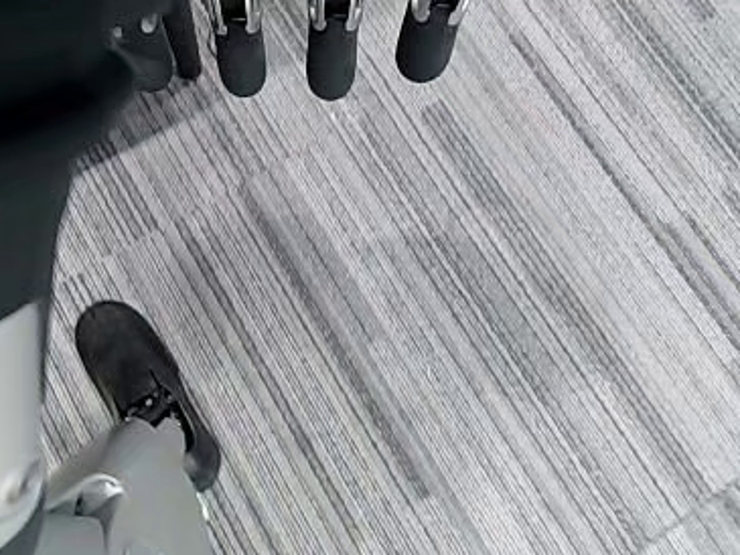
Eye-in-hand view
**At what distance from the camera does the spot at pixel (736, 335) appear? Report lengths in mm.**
Roughly 655 mm.

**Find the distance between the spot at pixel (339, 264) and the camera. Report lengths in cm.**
61.3 cm.

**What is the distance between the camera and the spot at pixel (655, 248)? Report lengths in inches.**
Depth: 25.9 in.

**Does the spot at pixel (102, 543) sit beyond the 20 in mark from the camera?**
No.

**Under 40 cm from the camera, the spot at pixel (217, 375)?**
No.

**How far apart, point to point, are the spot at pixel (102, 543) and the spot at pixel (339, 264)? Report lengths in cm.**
My estimate is 38.3 cm.

